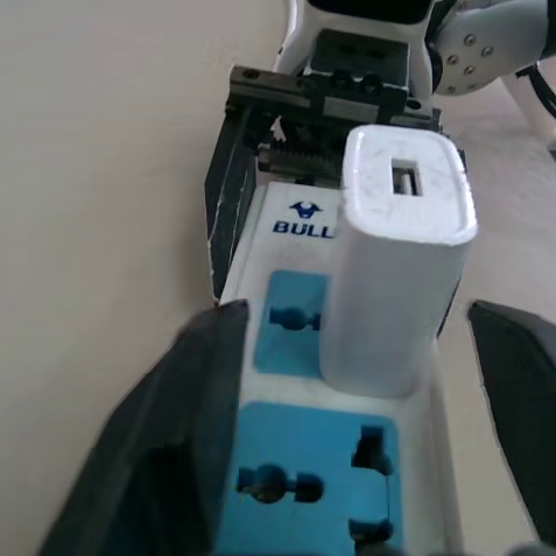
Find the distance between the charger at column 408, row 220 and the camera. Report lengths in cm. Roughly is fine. 8 centimeters
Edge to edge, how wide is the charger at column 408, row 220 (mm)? 23 millimeters
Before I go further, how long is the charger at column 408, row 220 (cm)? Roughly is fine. 6 centimeters
